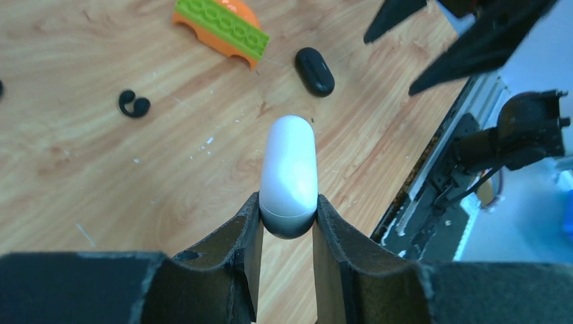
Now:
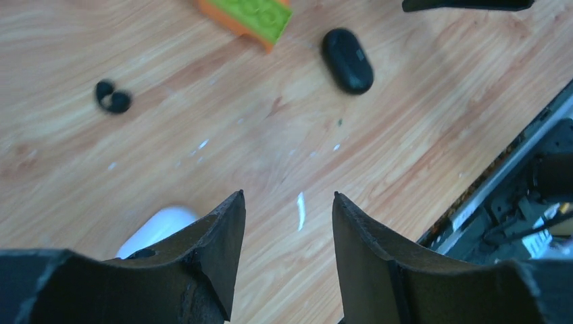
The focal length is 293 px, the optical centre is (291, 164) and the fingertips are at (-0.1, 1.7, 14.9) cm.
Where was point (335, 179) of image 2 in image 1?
[316, 165]
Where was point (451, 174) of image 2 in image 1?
[400, 156]
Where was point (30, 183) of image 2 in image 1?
[65, 178]
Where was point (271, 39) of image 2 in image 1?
[256, 56]
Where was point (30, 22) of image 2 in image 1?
[60, 48]
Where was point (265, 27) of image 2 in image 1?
[250, 47]
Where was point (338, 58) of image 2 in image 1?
[308, 69]
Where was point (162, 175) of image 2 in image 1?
[179, 166]
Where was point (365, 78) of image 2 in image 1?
[329, 84]
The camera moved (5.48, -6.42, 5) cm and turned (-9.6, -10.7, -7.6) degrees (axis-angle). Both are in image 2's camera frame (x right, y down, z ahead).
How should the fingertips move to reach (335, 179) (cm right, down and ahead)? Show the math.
In image 1: (316, 165)
Lens distortion: small
Corrected for the turn = (316, 165) rotated by (9.6, 10.7, 7.6) degrees = (376, 122)
Parallax in y = 122 - 179 = -57 px
Pixels from centre = 122 - 164 = -42 px
Depth = (focal length × move down - pixels from centre × move ahead) / parallax = (293 × (-6.42) - (-42) × 5) / (-57) = (-1881.06 - (-210)) / (-57) = -1671.06 / (-57) = 29.3 cm
Right of the camera = (x - centre x) × depth / focal length = (335 - 291) × 29.3 / 293 = 4.4 cm
Down from the camera = (y - centre y) × depth / focal length = (179 - 164) × 29.3 / 293 = 1.5 cm
From the fingertips = (right, down, depth) - fingertips = (4.4, 1.5, 29.3) - (-0.1, 1.7, 14.9) = (4.5, -0.2, 14.4) cm
Would closing now pinch that exact spot? no
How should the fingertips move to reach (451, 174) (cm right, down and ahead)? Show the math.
In image 1: (400, 156)
Lens distortion: small
Corrected for the turn = (400, 156) rotated by (9.6, 10.7, 7.6) degrees = (474, 123)
Parallax in y = 123 - 174 = -51 px
Pixels from centre = 123 - 164 = -41 px
Depth = (focal length × move down - pixels from centre × move ahead) / parallax = (293 × (-6.42) - (-41) × 5) / (-51) = (-1881.06 - (-205)) / (-51) = -1676.06 / (-51) = 32.9 cm
Right of the camera = (x - centre x) × depth / focal length = (451 - 291) × 32.9 / 293 = 18.0 cm
Down from the camera = (y - centre y) × depth / focal length = (174 - 164) × 32.9 / 293 = 1.1 cm
From the fingertips = (right, down, depth) - fingertips = (18.0, 1.1, 32.9) - (-0.1, 1.7, 14.9) = (18.1, -0.6, 18.0) cm
Would closing now pinch that exact spot? no
